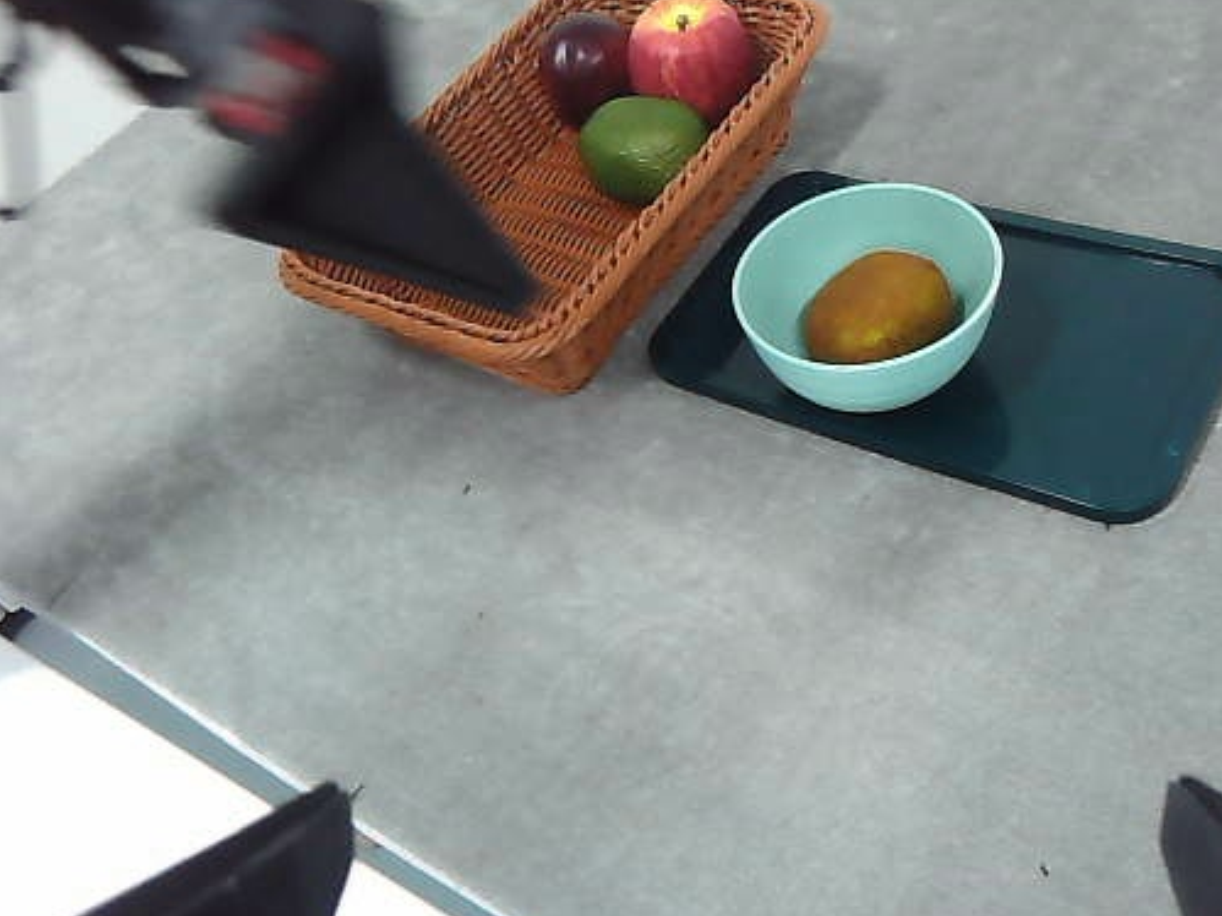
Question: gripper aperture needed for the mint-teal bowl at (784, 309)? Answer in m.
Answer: Roughly 0.119 meters.

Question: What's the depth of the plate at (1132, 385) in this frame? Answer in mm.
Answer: 494 millimeters.

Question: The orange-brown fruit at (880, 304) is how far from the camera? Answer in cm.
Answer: Around 48.9 centimeters.

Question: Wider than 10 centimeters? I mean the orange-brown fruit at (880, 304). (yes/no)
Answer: no

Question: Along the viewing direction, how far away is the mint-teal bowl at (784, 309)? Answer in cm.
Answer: The mint-teal bowl at (784, 309) sits about 52.6 centimeters away.

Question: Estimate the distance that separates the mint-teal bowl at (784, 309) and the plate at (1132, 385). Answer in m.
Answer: ~0.163 meters

